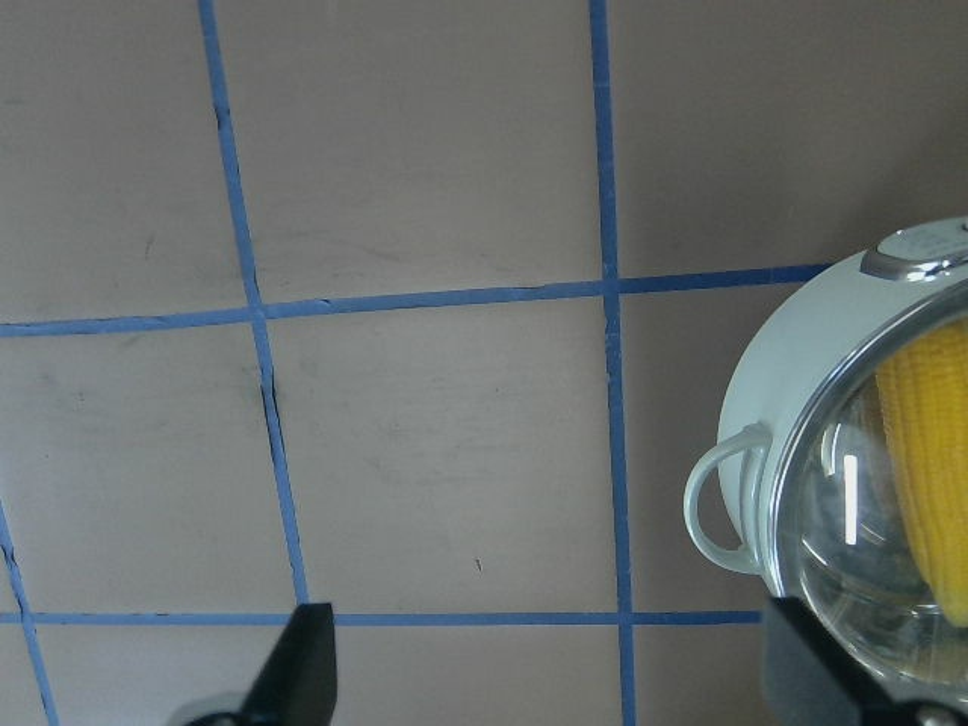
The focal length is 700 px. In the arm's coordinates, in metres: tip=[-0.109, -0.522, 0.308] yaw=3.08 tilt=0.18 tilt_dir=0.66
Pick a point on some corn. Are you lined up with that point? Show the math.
Corn: at (923, 381)
Spot straight below the gripper: (571, 347)
Offset right in the picture ~ 0.176 m
Offset up in the picture ~ 0.004 m
Picture right, in the arm's axes = (cos(yaw), sin(yaw)) = (cos(3.08), sin(3.08)) = (-0.998, 0.062)
Picture up, in the arm's axes = (-sin(yaw), cos(yaw)) = (-0.062, -0.998)
Move = offset right * picture right + offset up * picture up = 0.176 * (-0.998, 0.062) + 0.004 * (-0.062, -0.998) = (-0.176, 0.007) m
Target = tip + move = (-0.109, -0.522) + (-0.176, 0.007) = (-0.285, -0.515) m
Distance to move = sqrt((-0.176)**2 + 0.007**2) = 0.176 m
Lined up (within 0.02 m)? 0.176 >= 0.02, so no
